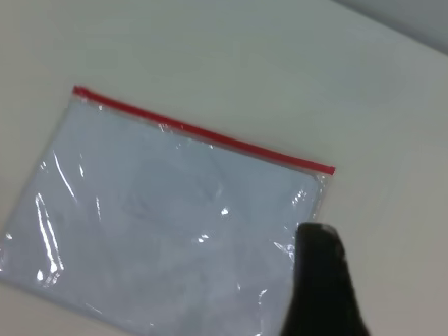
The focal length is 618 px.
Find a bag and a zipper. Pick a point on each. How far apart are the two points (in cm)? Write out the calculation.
Bag: pixel (155, 225), depth ≈ 66.8 cm
Zipper: pixel (201, 132), depth ≈ 71.5 cm
Difference across the image ≈ 10.9 cm
Depth difference = 71.5 − 66.8 = 4.7 cm
Straight-line distance = √(difference across the image² + depth difference²) = √(10.9² + 4.7²) = 11.9 cm
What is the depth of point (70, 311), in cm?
63.3
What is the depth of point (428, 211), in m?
0.669
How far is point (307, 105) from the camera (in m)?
0.727
